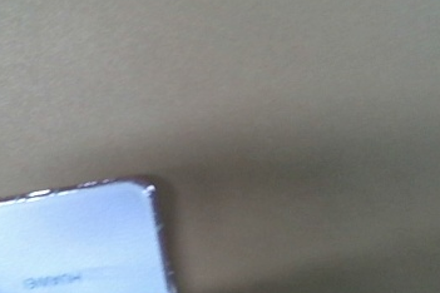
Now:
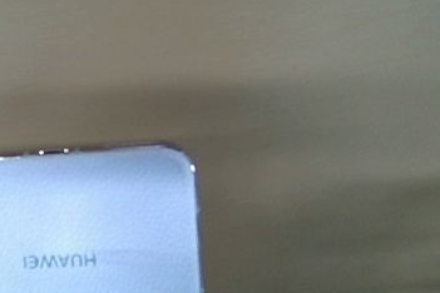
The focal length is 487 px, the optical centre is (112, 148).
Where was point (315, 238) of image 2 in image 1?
out of view
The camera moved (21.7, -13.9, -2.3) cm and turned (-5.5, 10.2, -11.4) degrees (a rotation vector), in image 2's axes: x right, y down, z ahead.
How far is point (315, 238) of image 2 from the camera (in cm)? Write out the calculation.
Match in image 1: out of view, so can't triangulate
Depth by eye ≈ 21.0 cm
